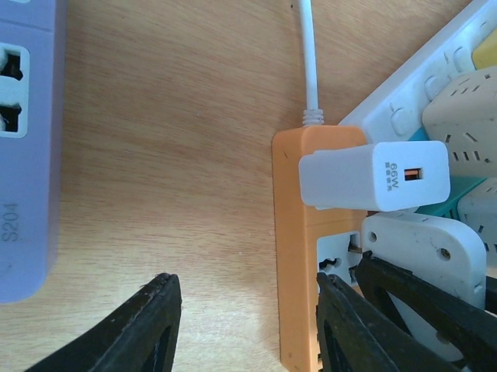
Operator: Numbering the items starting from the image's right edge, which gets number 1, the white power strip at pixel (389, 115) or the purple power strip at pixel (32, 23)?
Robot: the white power strip
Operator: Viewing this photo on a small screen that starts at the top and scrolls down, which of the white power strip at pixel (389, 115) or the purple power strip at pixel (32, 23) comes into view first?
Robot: the purple power strip
